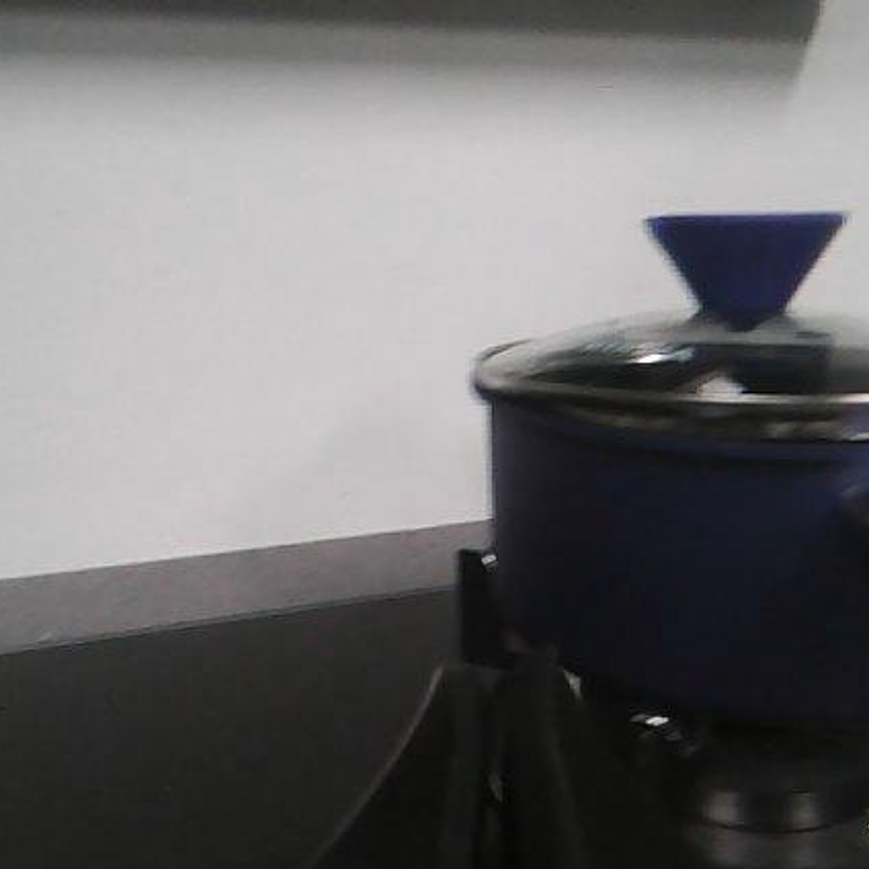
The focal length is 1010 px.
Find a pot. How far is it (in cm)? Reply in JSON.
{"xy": [759, 521], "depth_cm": 25.2}
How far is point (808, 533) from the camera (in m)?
0.252
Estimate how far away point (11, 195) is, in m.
0.478
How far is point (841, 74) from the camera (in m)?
0.606
